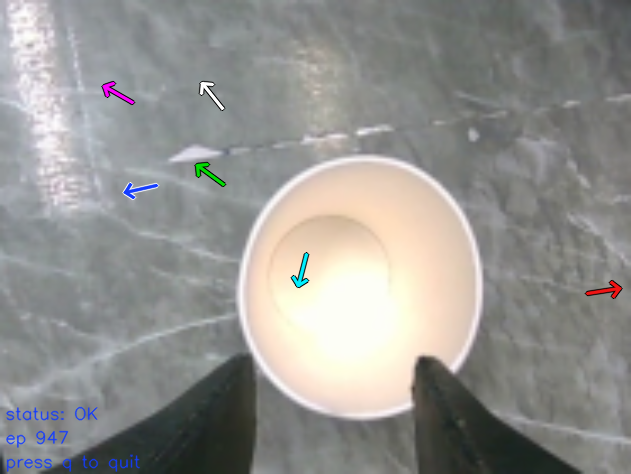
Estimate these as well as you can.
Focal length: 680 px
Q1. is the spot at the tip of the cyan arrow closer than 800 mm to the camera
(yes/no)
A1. yes

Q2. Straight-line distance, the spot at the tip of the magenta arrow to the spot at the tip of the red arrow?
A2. 283 mm

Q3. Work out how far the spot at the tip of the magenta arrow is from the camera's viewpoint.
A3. 334 mm

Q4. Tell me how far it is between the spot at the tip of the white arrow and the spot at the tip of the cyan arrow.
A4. 108 mm

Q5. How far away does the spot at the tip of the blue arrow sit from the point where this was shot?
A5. 333 mm

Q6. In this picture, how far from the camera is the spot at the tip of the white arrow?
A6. 338 mm

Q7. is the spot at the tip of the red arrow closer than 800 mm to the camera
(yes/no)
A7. yes

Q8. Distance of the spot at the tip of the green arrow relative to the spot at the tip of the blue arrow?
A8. 36 mm

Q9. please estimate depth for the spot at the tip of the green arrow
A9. 337 mm

